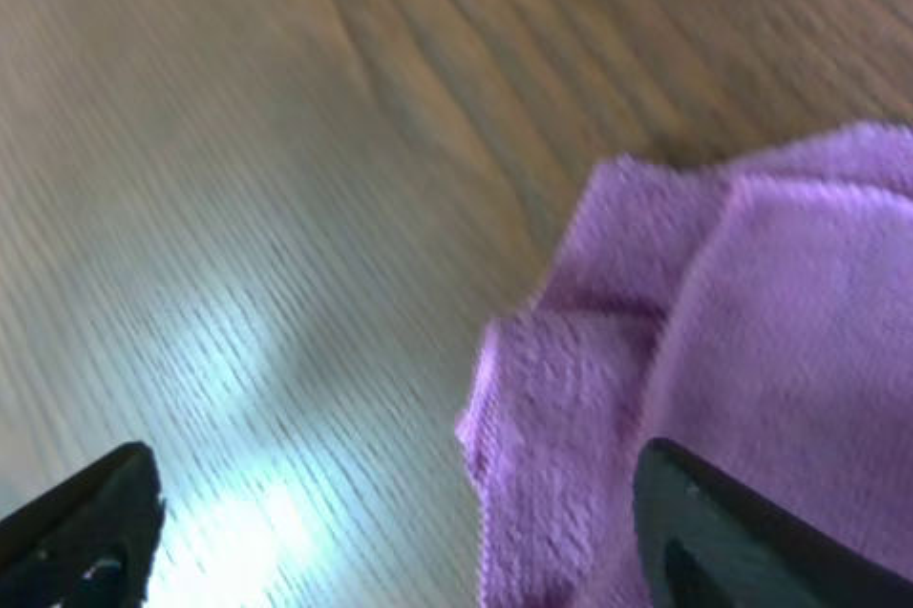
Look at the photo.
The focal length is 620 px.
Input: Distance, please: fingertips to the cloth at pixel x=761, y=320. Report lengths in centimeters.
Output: approx 9.9 cm
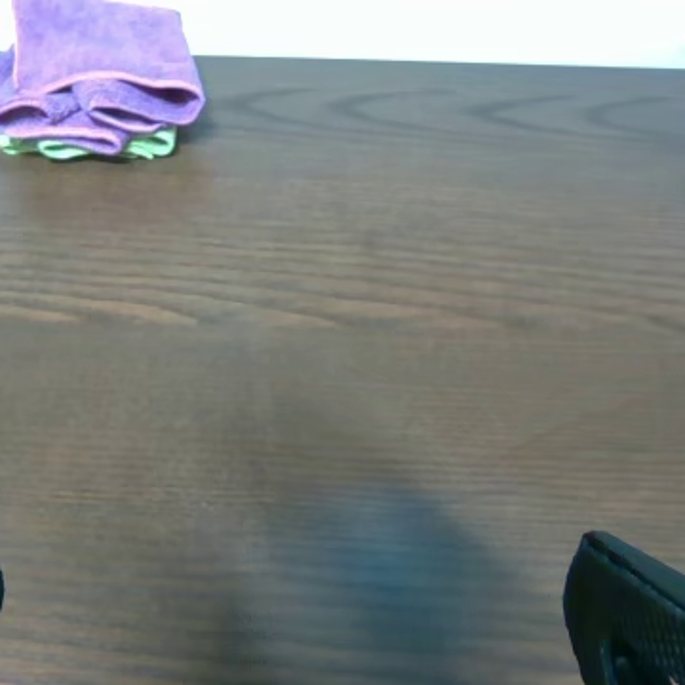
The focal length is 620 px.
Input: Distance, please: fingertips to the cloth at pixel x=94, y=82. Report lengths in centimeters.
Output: approx 37.8 cm
